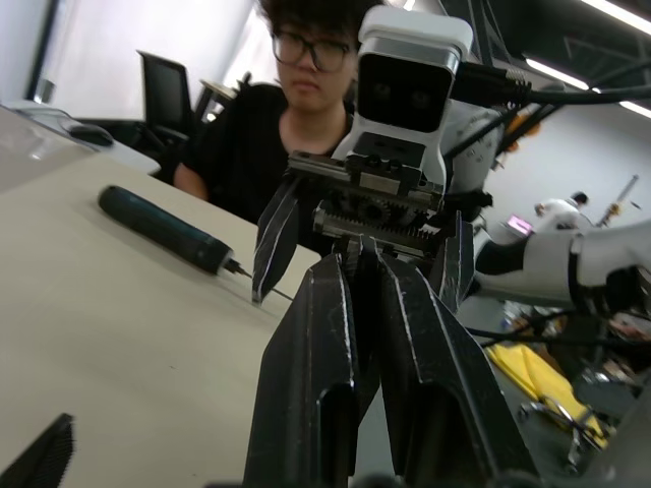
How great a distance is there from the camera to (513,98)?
18.3cm

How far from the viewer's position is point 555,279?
309 millimetres

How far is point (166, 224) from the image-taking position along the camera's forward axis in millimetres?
478

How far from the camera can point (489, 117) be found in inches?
8.99

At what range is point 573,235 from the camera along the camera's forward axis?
0.314m

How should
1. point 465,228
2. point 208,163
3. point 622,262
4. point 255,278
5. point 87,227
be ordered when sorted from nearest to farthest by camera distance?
1. point 255,278
2. point 465,228
3. point 622,262
4. point 87,227
5. point 208,163

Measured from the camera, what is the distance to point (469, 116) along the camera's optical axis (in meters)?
0.230

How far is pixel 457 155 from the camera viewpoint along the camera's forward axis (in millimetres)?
234

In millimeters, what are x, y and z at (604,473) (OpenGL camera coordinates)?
(164, -135, -232)

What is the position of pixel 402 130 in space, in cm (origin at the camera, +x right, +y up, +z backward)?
(3.6, 5.3, -18.8)

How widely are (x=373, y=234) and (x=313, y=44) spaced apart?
0.564 meters

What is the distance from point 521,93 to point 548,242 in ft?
0.601

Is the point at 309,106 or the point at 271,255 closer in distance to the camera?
the point at 271,255

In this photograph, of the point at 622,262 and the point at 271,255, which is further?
the point at 622,262

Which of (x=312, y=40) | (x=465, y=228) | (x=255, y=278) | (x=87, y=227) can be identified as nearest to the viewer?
(x=255, y=278)

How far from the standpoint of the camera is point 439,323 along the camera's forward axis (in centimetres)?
6.7

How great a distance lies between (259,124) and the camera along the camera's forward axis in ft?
2.818

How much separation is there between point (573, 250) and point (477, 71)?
19.3 centimetres

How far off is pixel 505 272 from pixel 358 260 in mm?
293

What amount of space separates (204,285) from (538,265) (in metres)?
0.334

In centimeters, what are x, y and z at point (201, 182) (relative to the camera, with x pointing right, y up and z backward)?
(-27.7, 13.5, -89.9)

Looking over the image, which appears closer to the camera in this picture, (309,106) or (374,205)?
(374,205)

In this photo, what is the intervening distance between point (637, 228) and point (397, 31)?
23.6 centimetres
